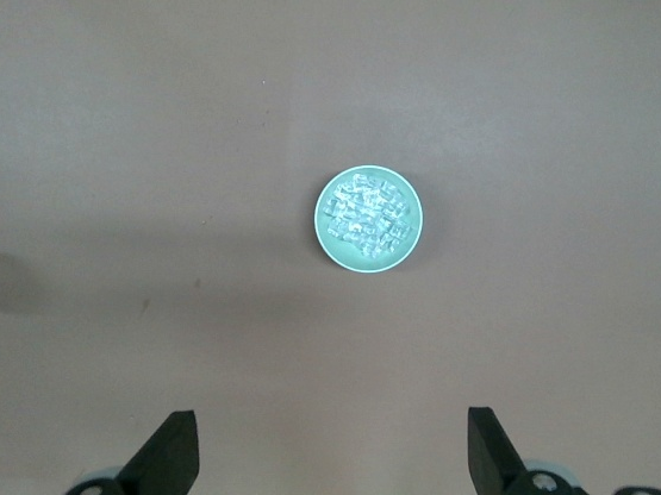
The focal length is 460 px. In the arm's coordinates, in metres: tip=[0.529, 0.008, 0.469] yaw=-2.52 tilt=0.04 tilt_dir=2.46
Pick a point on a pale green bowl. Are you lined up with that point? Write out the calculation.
Pale green bowl: at (343, 252)
Spot straight below the gripper: (348, 243)
Error right in the image ≈ -0.007 m
Error up in the image ≈ -0.010 m
Image right, in the arm's axes = (cos(yaw), sin(yaw)) = (cos(-2.52), sin(-2.52)) = (-0.813, -0.582)
Image up, in the arm's axes = (-sin(yaw), cos(yaw)) = (0.582, -0.813)
Move = error right * image right + error up * image up = -0.007 * (-0.813, -0.582) + (-0.010) * (0.582, -0.813) = (0.000, 0.012) m
Target = tip + move = (0.529, 0.008) + (0.000, 0.012) = (0.529, 0.020) m
Distance to move = sqrt(0.000^2 + 0.012^2) = 0.012 m
Lined up (within 0.02 m)? 0.012 < 0.02, so yes
